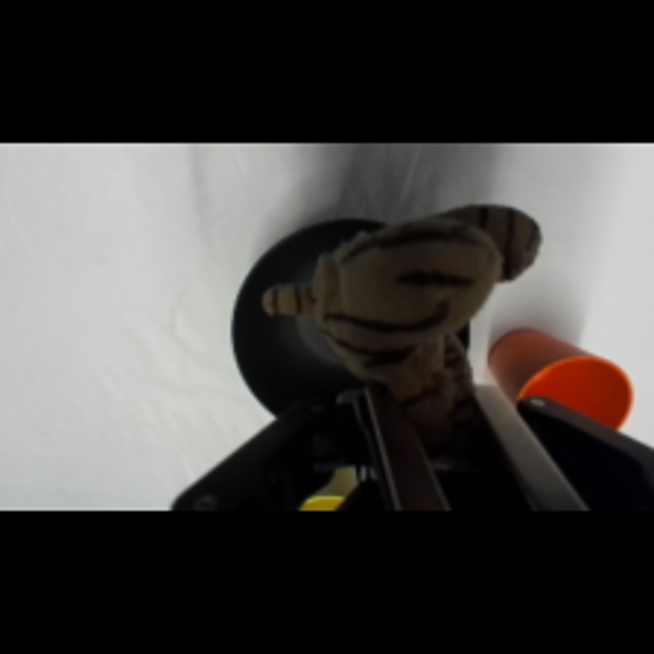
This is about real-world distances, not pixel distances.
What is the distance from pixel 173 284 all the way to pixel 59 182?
0.390 feet

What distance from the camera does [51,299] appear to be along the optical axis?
0.326 metres

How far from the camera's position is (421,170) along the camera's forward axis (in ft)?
0.901

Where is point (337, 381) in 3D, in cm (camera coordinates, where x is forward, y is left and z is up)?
(32.7, -0.8, -4.6)

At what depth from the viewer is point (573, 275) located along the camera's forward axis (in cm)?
29.7

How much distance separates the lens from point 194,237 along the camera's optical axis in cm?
30.1

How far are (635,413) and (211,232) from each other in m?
0.425

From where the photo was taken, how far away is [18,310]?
0.331 meters

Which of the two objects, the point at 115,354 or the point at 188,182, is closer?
the point at 188,182

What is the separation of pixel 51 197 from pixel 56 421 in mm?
228

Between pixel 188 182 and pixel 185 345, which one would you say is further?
pixel 185 345

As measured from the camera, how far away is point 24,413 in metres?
0.370

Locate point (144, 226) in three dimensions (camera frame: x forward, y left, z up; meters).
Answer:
(0.300, 0.156, 0.090)

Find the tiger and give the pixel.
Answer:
[413, 299]

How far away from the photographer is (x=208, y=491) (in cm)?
8.0

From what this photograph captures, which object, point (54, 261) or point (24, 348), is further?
point (24, 348)

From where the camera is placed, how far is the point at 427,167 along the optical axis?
27.4 cm

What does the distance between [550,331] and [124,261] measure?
382mm
